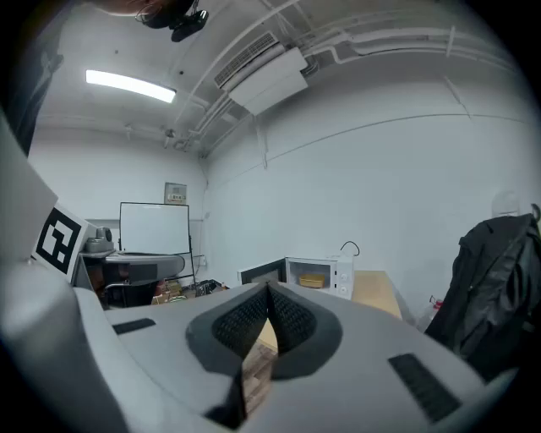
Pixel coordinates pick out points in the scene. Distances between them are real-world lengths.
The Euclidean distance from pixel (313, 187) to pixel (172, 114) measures 2.35 metres.
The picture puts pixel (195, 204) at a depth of 2.39 metres.
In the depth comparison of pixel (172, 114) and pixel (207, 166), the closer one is pixel (172, 114).
